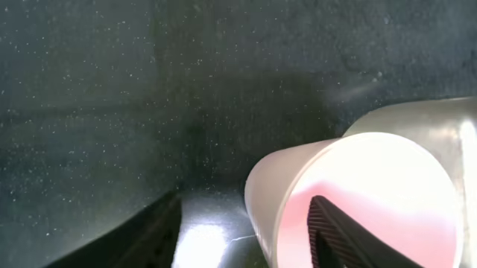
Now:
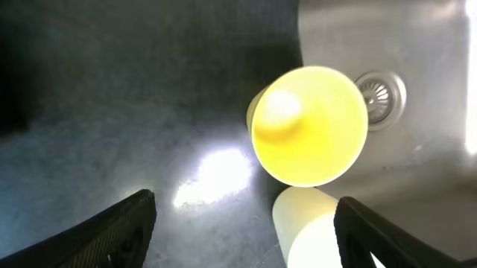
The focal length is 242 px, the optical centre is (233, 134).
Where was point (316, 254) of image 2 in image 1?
out of view
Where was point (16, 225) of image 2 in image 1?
out of view
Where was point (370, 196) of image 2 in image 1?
out of view
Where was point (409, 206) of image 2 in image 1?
out of view
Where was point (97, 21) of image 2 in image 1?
[43, 207]
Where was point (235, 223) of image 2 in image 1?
out of view
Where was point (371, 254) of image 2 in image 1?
on the gripper
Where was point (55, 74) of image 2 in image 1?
out of view
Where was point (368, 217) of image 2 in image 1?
on the gripper
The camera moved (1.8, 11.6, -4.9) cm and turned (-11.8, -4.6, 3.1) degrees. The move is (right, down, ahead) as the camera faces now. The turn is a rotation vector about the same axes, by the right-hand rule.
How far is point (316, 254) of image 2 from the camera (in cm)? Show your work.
In image 1: out of view, so can't triangulate
Depth by eye: about 16.9 cm
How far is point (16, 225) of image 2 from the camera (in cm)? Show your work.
In image 1: out of view, so can't triangulate
Depth by eye: about 21.2 cm
